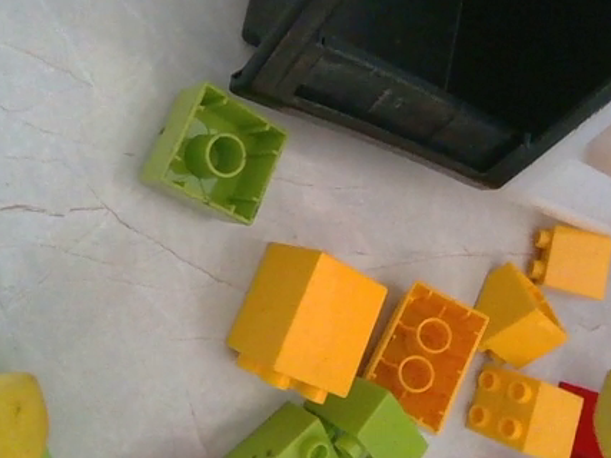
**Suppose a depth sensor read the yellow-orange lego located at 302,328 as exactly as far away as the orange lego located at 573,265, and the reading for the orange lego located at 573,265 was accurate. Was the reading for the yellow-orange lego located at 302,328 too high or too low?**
too high

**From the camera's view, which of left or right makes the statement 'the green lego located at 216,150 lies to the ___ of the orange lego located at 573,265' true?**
left

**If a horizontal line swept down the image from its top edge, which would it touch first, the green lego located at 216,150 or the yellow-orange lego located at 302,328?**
the green lego

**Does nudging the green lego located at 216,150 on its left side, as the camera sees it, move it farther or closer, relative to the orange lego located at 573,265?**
closer

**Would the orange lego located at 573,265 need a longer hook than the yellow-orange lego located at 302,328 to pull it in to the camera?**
yes

